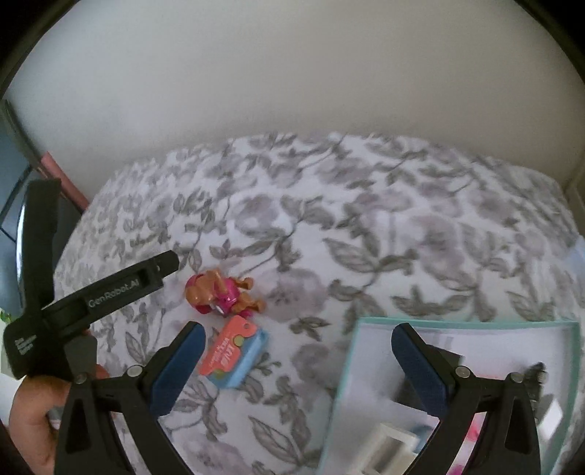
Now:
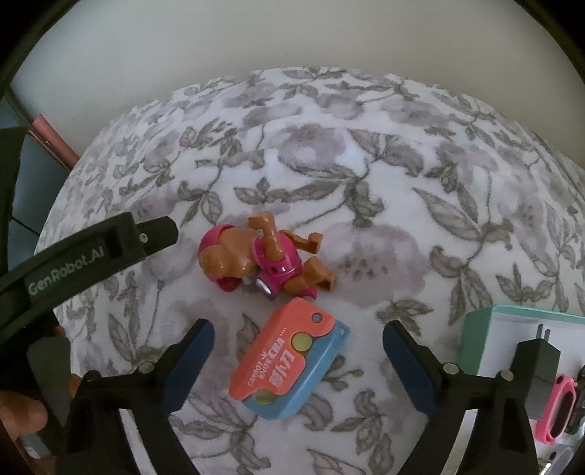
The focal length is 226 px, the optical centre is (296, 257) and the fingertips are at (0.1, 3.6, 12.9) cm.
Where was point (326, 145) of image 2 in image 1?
[265, 214]
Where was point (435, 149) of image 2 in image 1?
[344, 205]
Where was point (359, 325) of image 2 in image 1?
[278, 333]
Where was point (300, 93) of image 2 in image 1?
[258, 164]
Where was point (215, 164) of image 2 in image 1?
[196, 230]
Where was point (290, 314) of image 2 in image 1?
[232, 324]
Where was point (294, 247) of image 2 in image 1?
[235, 286]
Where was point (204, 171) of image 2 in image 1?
[190, 235]
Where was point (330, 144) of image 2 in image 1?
[268, 213]
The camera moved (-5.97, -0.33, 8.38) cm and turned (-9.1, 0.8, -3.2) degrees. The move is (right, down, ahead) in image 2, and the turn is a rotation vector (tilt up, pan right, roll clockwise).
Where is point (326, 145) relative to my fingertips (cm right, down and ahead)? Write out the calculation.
Same point in image 1: (265, 214)
Lens distortion: small
Corrected for the turn = (265, 214) rotated by (9.1, -0.8, 3.2) degrees = (264, 173)
Parallax in x = 264 − 326 = -62 px
Pixels from centre = 264 − 296 = -32 px
Depth = (focal length × move right − pixels from centre × move ahead) / parallax = (226 × (-5.97) − (-32) × 8.38) / (-62) = (-1349.22 − (-268.16)) / (-62) = -1081.06 / (-62) = 17.4 cm
Right of the camera ≈ 2.5 cm
Down from the camera ≈ -9.5 cm
Offset = (right, down, depth) − fingertips = (2.5, -9.5, 17.4) − (0.1, 3.6, 12.9) = (2.4, -13.1, 4.5) cm
Would the fingertips close on that exact spot? no
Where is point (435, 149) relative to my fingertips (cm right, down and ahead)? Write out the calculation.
Same point in image 1: (344, 205)
Lens distortion: too large to triangulate
Depth by eye ≈ 14.0 cm
Right of the camera ≈ 11.1 cm
Down from the camera ≈ -8.6 cm
Offset = (right, down, depth) − fingertips = (11.1, -8.6, 14.0) − (0.1, 3.6, 12.9) = (11.0, -12.2, 1.1) cm
Would the fingertips close on that exact spot? no
